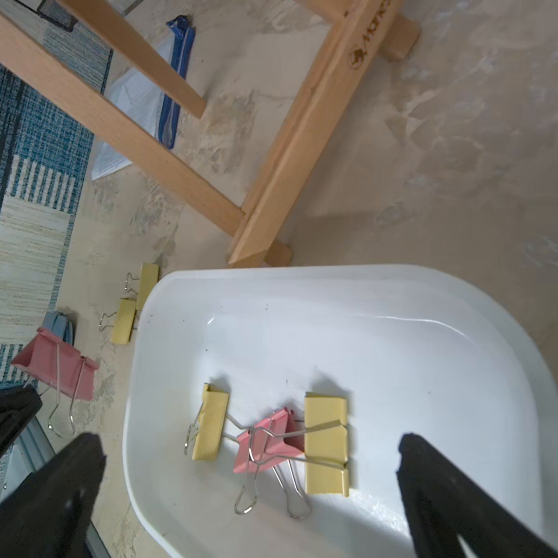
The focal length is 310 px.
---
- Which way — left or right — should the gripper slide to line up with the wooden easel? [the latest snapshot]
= right
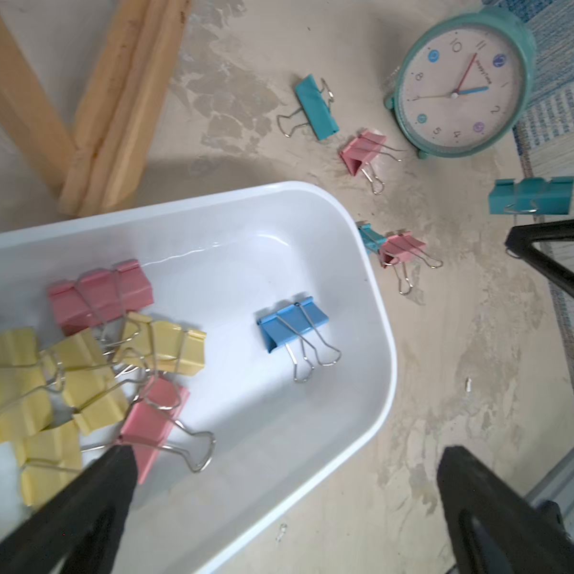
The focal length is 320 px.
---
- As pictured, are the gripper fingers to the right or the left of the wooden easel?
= right
